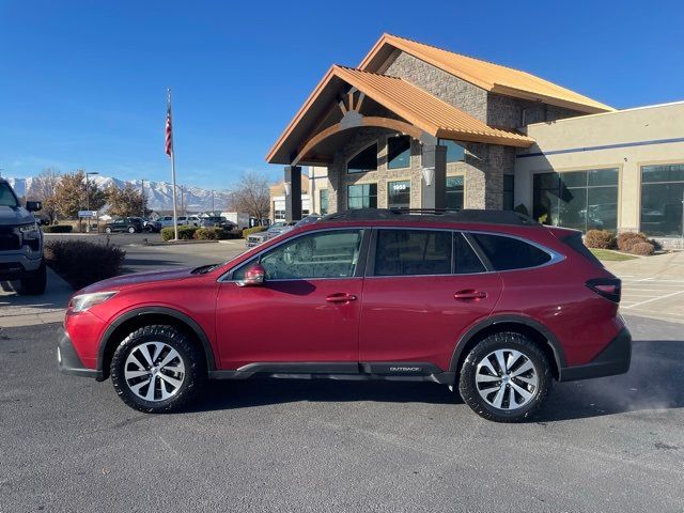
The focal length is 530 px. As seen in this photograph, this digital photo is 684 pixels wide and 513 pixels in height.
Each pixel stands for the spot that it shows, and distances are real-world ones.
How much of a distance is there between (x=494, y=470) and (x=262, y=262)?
2.40 metres

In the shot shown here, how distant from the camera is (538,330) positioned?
4.33m

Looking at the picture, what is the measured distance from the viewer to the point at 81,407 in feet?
15.3

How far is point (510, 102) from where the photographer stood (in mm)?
22781

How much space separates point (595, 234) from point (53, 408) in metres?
19.8

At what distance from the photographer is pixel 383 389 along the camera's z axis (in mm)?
5258

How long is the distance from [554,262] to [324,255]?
193cm

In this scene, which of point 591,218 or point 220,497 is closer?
point 220,497

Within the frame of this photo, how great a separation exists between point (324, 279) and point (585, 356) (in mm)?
2232

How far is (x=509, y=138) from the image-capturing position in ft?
69.2

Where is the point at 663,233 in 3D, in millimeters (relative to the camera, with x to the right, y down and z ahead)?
(12176, -871, 20109)

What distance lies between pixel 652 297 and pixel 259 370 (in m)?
9.32

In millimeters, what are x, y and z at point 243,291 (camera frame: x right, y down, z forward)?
(-824, 290, 4422)

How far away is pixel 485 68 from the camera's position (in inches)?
1040

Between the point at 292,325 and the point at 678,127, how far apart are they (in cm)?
2011

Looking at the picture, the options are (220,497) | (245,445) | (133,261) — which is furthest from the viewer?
(133,261)

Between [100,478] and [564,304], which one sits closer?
[100,478]

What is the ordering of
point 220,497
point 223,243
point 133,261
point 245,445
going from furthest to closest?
1. point 223,243
2. point 133,261
3. point 245,445
4. point 220,497

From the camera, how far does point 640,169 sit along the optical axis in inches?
795

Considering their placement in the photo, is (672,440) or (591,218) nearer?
(672,440)

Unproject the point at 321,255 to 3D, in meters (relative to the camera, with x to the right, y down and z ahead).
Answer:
(-0.18, 0.00, 4.54)

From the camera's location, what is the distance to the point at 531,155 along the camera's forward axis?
74.7 feet

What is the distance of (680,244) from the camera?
19.5 metres
